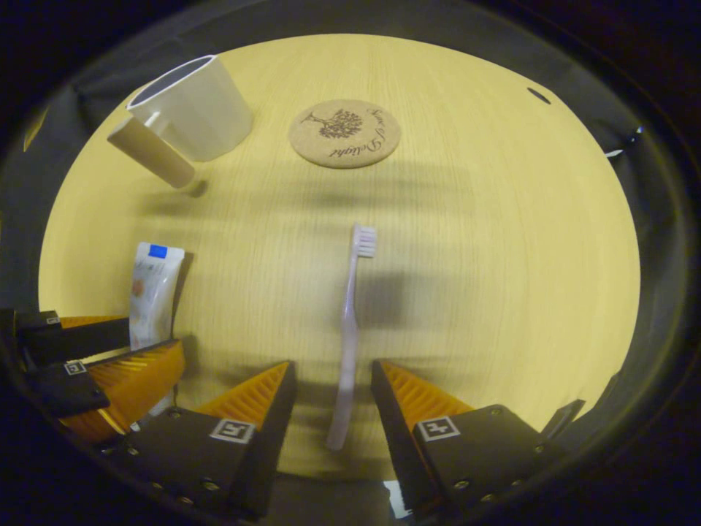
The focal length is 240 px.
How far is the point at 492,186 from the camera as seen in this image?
0.118 metres

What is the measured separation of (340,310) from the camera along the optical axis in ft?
0.367

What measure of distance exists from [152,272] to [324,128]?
0.447 ft

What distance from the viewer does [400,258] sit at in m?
0.114

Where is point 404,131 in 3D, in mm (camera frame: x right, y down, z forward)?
(34, -92, 121)

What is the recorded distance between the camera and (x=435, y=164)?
0.119 metres

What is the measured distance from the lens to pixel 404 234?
0.378 ft

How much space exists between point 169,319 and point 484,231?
193mm

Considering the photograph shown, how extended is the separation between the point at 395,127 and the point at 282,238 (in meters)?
0.098

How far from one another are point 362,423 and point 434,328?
7.5 centimetres

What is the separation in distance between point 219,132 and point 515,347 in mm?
231

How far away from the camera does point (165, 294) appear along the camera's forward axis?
4.01 inches

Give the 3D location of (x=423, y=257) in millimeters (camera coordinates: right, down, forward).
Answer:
(37, -3, 114)

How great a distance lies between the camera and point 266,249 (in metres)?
0.115

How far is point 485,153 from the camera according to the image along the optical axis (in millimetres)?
120

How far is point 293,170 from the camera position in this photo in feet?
0.391

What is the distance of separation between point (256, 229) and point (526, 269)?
0.158m

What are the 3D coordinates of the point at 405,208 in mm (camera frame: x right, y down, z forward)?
(29, -32, 116)
